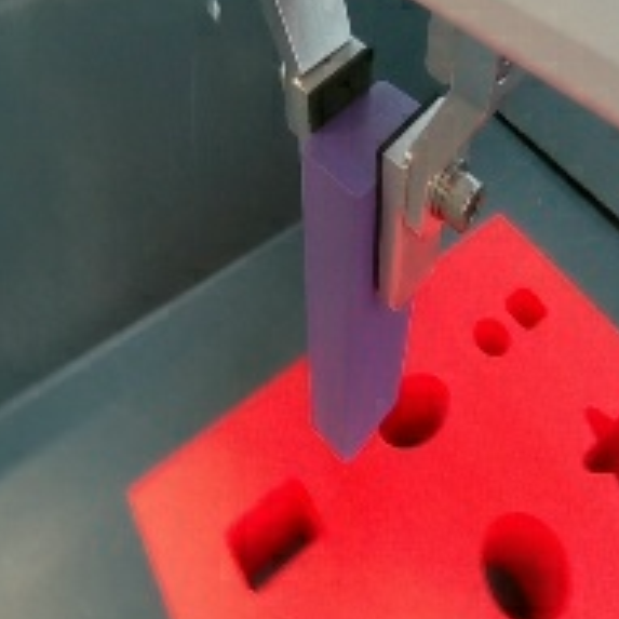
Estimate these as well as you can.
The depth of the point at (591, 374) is 0.234 m.
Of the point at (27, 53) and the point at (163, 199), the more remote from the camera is the point at (163, 199).
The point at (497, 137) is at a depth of 0.405 m.
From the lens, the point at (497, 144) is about 0.401 m away.
